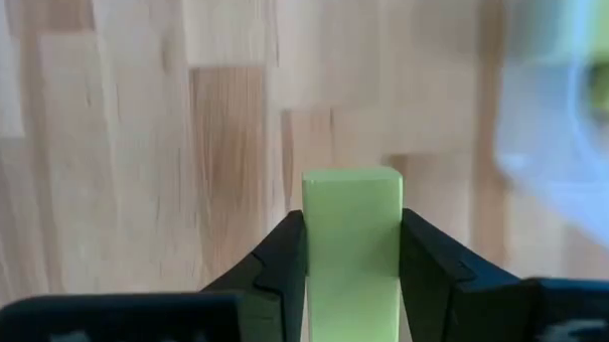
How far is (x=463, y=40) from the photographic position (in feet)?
0.47

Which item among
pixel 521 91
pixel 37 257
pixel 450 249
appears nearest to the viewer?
pixel 450 249

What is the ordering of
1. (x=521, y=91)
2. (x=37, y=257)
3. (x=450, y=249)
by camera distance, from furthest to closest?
1. (x=37, y=257)
2. (x=521, y=91)
3. (x=450, y=249)

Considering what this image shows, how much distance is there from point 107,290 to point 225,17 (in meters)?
0.16

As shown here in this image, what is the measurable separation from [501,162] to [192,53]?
0.511ft

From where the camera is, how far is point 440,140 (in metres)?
0.15

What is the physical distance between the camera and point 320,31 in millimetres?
150

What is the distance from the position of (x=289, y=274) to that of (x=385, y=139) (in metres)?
0.10

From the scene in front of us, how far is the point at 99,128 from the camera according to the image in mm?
167

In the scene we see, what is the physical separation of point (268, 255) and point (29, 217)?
17.2 centimetres

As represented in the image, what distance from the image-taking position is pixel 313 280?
0.10 metres

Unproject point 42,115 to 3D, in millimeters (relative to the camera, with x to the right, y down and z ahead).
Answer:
(-133, -28, 168)

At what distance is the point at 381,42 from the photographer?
148 millimetres

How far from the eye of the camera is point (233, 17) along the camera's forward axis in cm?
15.2

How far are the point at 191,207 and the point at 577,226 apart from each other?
0.19m

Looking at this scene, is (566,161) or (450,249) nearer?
(450,249)

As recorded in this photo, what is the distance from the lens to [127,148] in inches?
6.57

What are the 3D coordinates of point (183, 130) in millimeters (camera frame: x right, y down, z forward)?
(-59, -20, 163)

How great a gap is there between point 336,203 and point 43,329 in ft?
0.22

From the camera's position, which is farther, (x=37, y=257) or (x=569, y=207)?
(x=37, y=257)

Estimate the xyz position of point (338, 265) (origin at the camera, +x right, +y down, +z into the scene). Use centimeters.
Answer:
(1.0, 2.7, 9.4)

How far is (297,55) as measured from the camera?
0.15 meters
